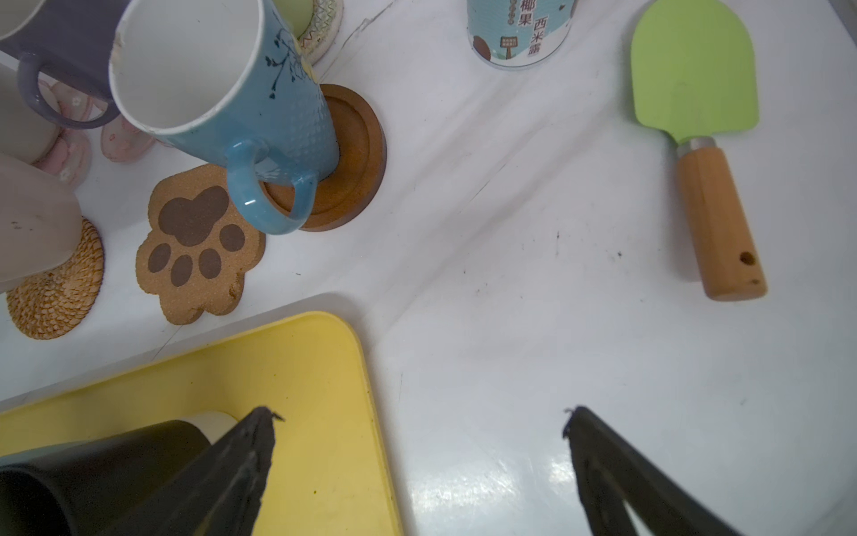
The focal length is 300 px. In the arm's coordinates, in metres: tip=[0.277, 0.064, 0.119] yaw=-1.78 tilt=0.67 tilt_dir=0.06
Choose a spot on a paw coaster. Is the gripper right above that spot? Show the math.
Paw coaster: pixel (201, 248)
Going straight down, the gripper lands at: (446, 364)
Error right in the picture ≈ -0.196 m
Error up in the picture ≈ 0.079 m
Picture right, in the arm's axes = (cos(yaw), sin(yaw)) = (cos(-1.78), sin(-1.78)) = (-0.208, -0.978)
Picture up, in the arm's axes = (-sin(yaw), cos(yaw)) = (0.978, -0.208)
Move = error right · picture right + error up · picture up = -0.196 · (-0.208, -0.978) + 0.079 · (0.978, -0.208) = (0.118, 0.175) m
Target = tip + move = (0.277, 0.064) + (0.118, 0.175) = (0.395, 0.239) m
Distance to move = √(0.118² + 0.175²) = 0.211 m
Lined up (within 0.02 m)? 0.211 ≥ 0.02, so no
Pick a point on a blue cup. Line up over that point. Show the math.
Blue cup: pixel (212, 79)
Going straight down, the gripper lands at: (446, 364)
Error right in the picture ≈ -0.125 m
Error up in the picture ≈ 0.157 m
Picture right, in the arm's axes = (cos(yaw), sin(yaw)) = (cos(-1.78), sin(-1.78)) = (-0.208, -0.978)
Picture up, in the arm's axes = (-sin(yaw), cos(yaw)) = (0.978, -0.208)
Move = error right · picture right + error up · picture up = -0.125 · (-0.208, -0.978) + 0.157 · (0.978, -0.208) = (0.180, 0.090) m
Target = tip + move = (0.277, 0.064) + (0.180, 0.090) = (0.457, 0.154) m
Distance to move = √(0.180² + 0.090²) = 0.201 m
Lined up before moving (within 0.02 m)? 0.201 ≥ 0.02, so no
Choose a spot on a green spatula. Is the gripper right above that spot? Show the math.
Green spatula: pixel (692, 47)
Going straight down, the gripper lands at: (446, 364)
Error right in the picture ≈ 0.164 m
Error up in the picture ≈ 0.188 m
Picture right, in the arm's axes = (cos(yaw), sin(yaw)) = (cos(-1.78), sin(-1.78)) = (-0.208, -0.978)
Picture up, in the arm's axes = (-sin(yaw), cos(yaw)) = (0.978, -0.208)
Move = error right · picture right + error up · picture up = 0.164 · (-0.208, -0.978) + 0.188 · (0.978, -0.208) = (0.150, -0.199) m
Target = tip + move = (0.277, 0.064) + (0.150, -0.199) = (0.427, -0.135) m
Distance to move = √(0.150² + (-0.199)²) = 0.249 m
Lined up (within 0.02 m)? 0.249 ≥ 0.02, so no
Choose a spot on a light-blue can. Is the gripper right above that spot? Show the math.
Light-blue can: pixel (519, 30)
Going straight down, the gripper lands at: (446, 364)
Error right in the picture ≈ 0.054 m
Error up in the picture ≈ 0.195 m
Picture right, in the arm's axes = (cos(yaw), sin(yaw)) = (cos(-1.78), sin(-1.78)) = (-0.208, -0.978)
Picture up, in the arm's axes = (-sin(yaw), cos(yaw)) = (0.978, -0.208)
Move = error right · picture right + error up · picture up = 0.054 · (-0.208, -0.978) + 0.195 · (0.978, -0.208) = (0.179, -0.093) m
Target = tip + move = (0.277, 0.064) + (0.179, -0.093) = (0.456, -0.029) m
Distance to move = √(0.179² + (-0.093)²) = 0.202 m
Lined up (within 0.02 m)? 0.202 ≥ 0.02, so no
